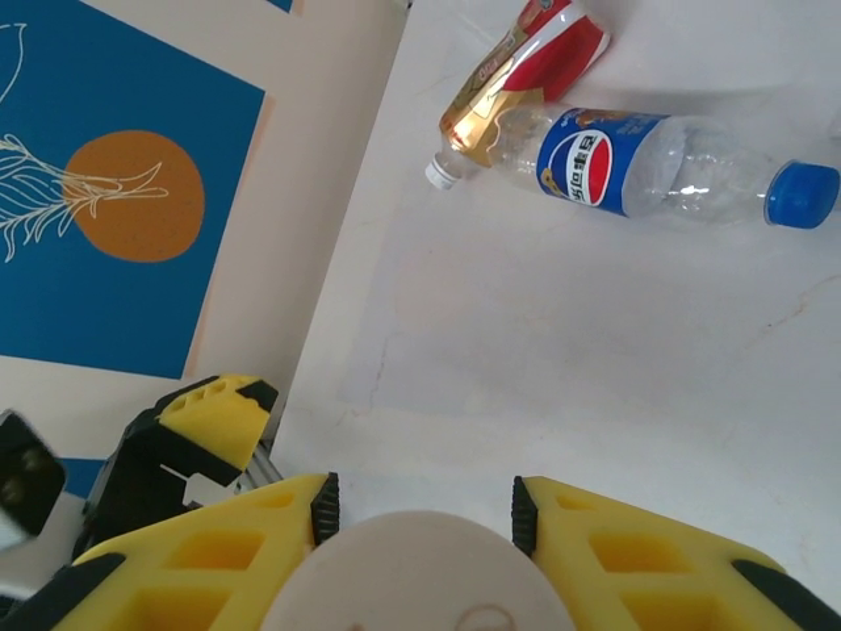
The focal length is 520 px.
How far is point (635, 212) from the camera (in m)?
0.311
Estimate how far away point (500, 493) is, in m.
0.390
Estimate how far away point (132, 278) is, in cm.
64.9
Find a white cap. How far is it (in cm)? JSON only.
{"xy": [439, 176], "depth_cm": 47.2}
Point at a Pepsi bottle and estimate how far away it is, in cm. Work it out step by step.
Pixel: (623, 163)
Opposite edges: (659, 216), (668, 116)
Size in pixels = sqrt((668 - 659)^2 + (216 - 116)^2) = 100 px
Real size: about 5.7 cm
Distance from the camera = focal length * real size / size in pixels = 520 * 5.7 / 100 = 29.6 cm
